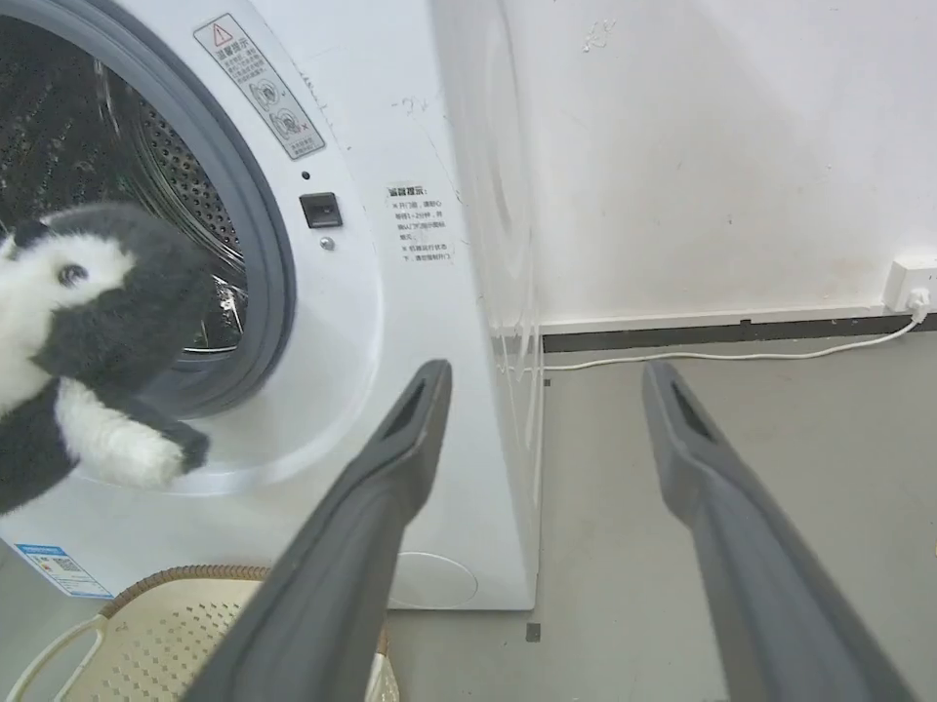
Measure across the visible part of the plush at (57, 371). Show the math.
True size ≈ 14.0 cm
Edges: (27, 221), (77, 467)
Size in pixels = √((77 − 27)² + (467 − 221)²) = 251 px
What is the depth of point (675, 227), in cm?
82.9
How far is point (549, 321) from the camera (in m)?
0.944
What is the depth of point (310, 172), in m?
0.291
